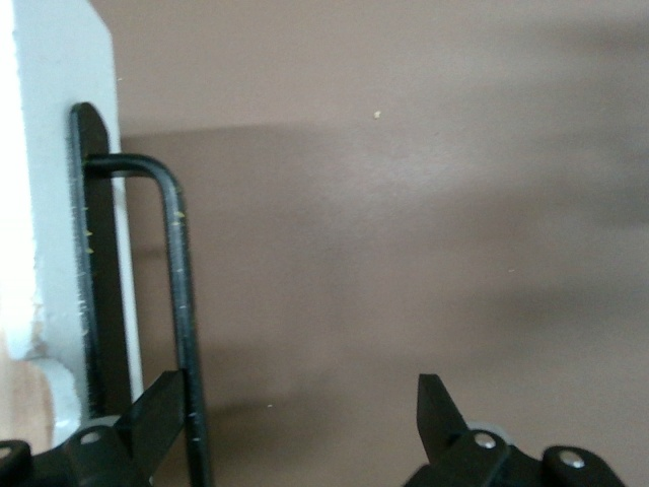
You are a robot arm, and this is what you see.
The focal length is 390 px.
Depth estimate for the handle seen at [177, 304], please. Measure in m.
0.150 m

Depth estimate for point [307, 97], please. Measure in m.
0.304 m

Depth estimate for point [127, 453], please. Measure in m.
0.099 m

